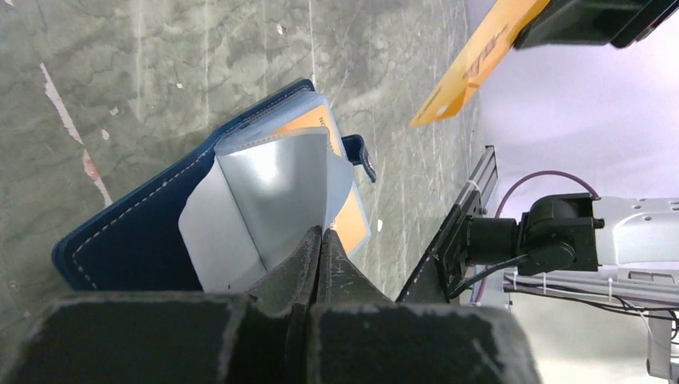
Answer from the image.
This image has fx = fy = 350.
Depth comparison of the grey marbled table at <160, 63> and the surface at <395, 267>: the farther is the surface at <395, 267>.
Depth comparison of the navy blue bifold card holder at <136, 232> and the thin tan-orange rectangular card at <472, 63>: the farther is the thin tan-orange rectangular card.
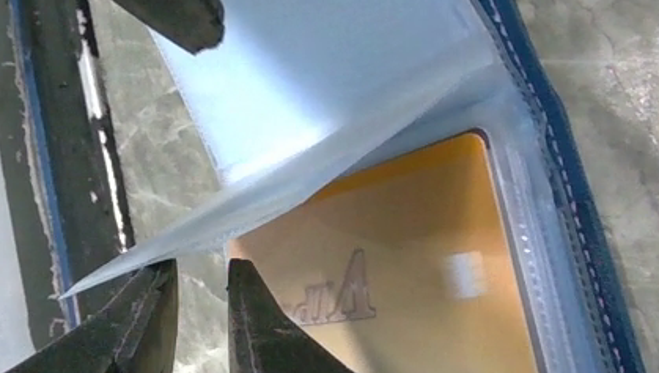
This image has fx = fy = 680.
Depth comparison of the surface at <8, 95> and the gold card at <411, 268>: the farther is the surface at <8, 95>.
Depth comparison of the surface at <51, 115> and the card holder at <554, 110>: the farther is the surface at <51, 115>.
